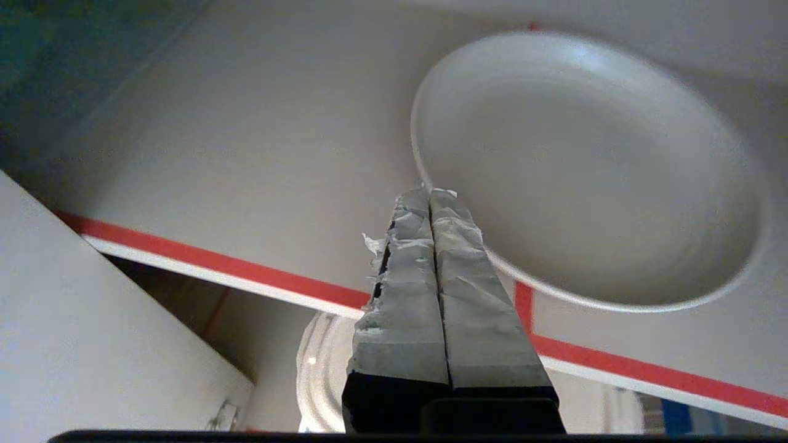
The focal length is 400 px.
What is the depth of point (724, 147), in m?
0.241
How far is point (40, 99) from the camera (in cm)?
23.8
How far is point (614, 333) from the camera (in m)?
0.203
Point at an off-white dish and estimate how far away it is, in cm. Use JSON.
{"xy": [589, 157], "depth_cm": 25.7}
